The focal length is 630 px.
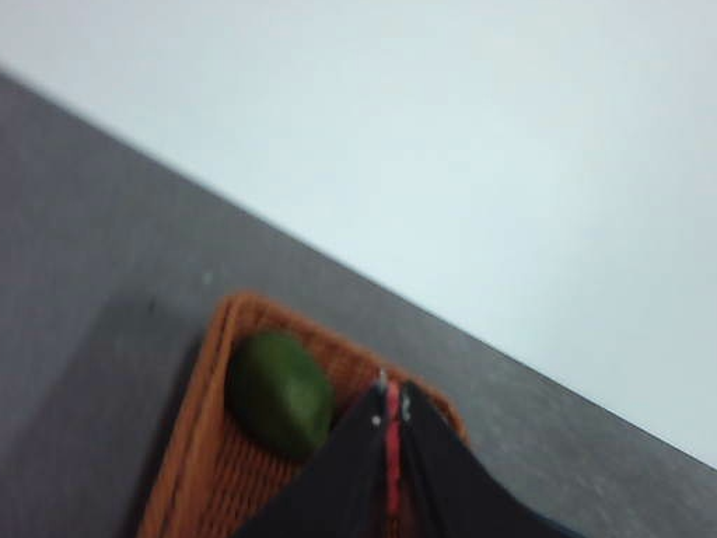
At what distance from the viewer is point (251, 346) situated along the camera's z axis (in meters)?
0.40

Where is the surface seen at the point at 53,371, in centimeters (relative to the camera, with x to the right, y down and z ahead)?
(-17.2, 5.8, 37.6)

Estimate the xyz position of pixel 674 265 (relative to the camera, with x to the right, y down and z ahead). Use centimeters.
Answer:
(41.5, -0.4, 81.5)

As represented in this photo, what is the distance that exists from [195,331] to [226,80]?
0.32m

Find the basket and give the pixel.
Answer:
[200, 477]

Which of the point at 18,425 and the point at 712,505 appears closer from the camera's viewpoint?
the point at 18,425

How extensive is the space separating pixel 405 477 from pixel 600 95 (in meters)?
0.71

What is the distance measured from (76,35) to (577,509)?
684 mm

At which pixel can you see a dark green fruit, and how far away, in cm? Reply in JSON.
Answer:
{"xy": [279, 395], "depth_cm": 38.3}

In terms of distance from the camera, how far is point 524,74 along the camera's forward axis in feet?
2.30

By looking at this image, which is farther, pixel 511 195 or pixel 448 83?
pixel 511 195

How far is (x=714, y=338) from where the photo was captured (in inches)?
34.18

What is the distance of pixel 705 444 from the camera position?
95.1 cm

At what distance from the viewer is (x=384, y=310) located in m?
0.74

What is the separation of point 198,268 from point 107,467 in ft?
0.83

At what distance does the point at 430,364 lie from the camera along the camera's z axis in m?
0.69

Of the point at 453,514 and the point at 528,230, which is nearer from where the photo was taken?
the point at 453,514

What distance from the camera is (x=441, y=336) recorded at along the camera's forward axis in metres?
0.78

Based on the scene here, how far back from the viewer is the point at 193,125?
71.0cm
